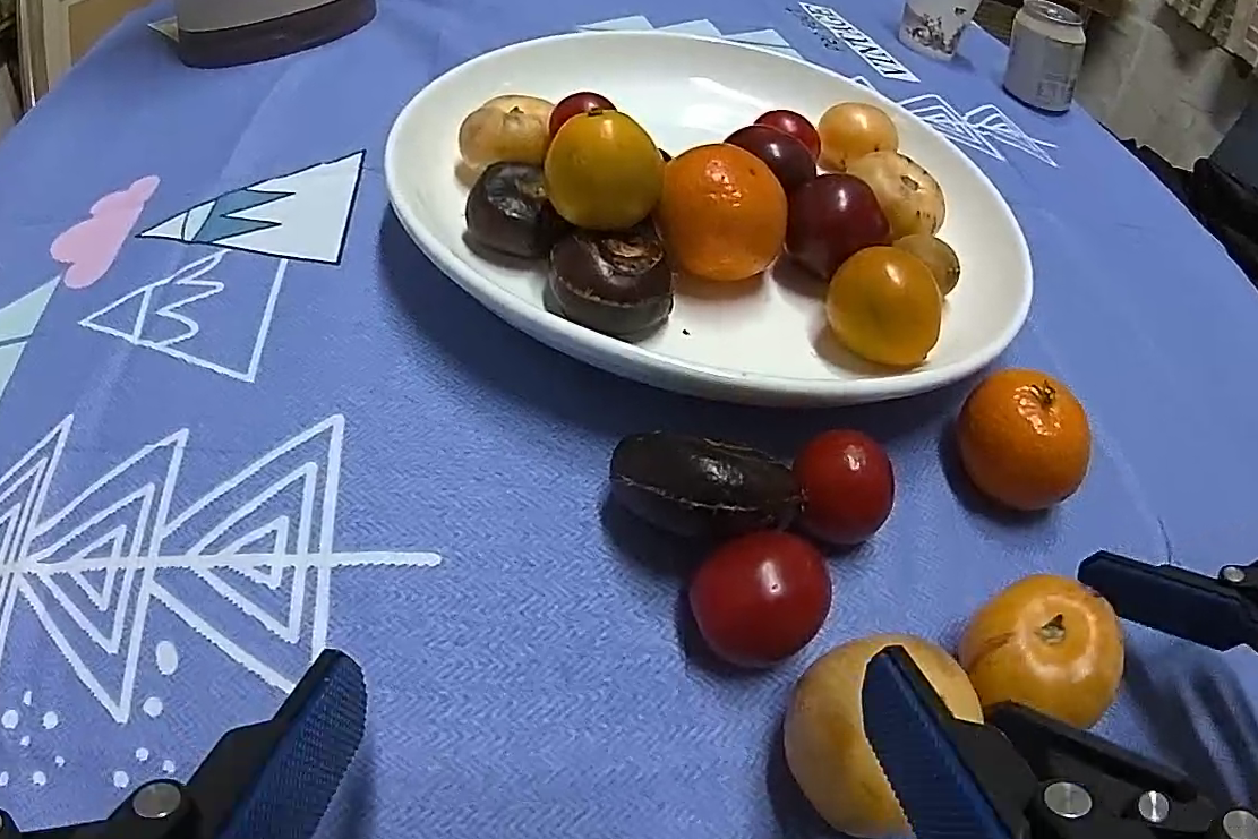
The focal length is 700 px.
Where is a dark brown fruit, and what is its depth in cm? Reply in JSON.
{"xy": [684, 486], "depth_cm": 15.5}
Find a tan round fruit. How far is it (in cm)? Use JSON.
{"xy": [910, 199], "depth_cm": 23.9}
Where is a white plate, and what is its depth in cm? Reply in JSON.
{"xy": [754, 343], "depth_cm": 22.1}
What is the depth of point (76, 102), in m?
0.330
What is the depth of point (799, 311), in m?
0.234
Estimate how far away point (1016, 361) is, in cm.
24.6
